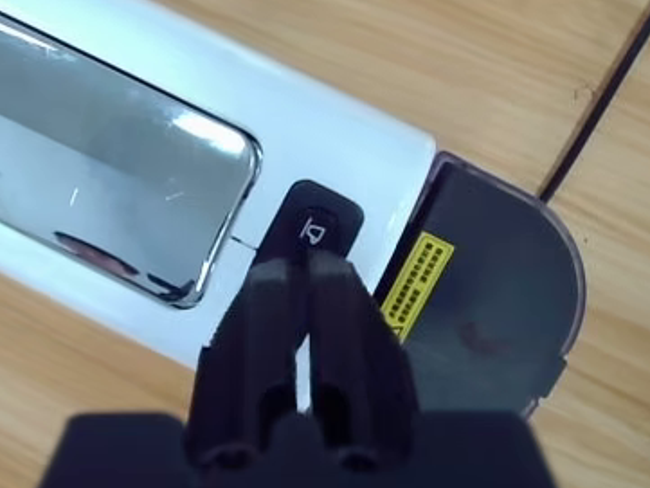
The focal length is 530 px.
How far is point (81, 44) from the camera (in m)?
0.142
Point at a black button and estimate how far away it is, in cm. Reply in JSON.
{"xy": [323, 218], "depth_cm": 13.4}
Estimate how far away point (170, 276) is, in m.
0.142
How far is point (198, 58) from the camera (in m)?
0.146
